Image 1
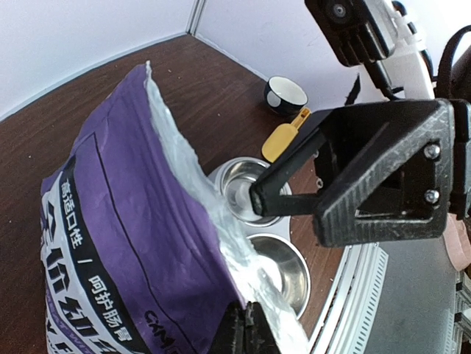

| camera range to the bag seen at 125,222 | 0.09m |
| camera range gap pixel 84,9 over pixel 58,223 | 0.26m |
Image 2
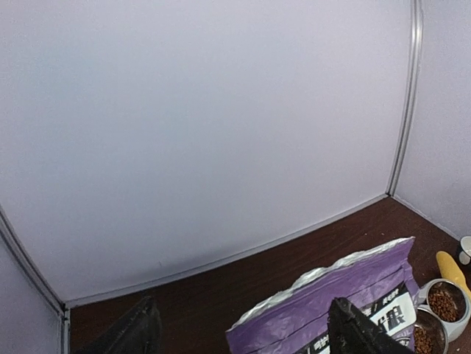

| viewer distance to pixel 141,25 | 0.34m |
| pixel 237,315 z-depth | 0.48m |
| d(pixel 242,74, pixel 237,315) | 0.50m |
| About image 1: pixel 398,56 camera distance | 0.11m |
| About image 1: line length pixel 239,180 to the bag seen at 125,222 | 0.34m |
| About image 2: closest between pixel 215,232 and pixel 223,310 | pixel 223,310 |
